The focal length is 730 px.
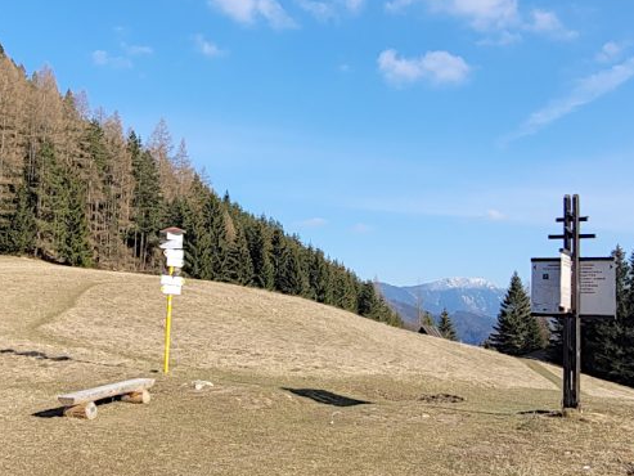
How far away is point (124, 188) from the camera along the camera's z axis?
7814 centimetres

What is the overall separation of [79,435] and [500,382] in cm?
2110

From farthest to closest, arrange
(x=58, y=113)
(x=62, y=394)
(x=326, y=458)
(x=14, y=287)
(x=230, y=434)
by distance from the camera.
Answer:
(x=58, y=113) → (x=14, y=287) → (x=62, y=394) → (x=230, y=434) → (x=326, y=458)

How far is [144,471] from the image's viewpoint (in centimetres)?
1044

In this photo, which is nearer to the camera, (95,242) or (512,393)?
(512,393)

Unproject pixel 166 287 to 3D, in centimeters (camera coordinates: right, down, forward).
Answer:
(-405, 132, 1890)

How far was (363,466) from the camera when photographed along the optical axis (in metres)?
10.5

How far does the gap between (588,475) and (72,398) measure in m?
9.29

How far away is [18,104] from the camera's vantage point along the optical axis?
68.2 meters

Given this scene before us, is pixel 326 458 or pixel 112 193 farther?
pixel 112 193

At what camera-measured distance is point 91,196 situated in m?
74.8

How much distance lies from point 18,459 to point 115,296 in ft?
82.4

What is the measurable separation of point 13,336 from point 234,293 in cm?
1827

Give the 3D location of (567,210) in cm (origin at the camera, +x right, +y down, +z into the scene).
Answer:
(520, -57, 1578)

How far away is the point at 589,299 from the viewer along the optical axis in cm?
1574

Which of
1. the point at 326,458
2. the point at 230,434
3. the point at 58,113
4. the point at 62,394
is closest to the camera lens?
the point at 326,458

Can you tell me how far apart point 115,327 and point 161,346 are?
11.0 ft

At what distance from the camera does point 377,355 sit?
3121 centimetres

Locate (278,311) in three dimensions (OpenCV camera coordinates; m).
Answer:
(-2.17, 3.87, 37.68)

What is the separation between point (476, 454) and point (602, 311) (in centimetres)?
590

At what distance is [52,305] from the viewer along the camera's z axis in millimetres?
31906

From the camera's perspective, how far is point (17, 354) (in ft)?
71.3
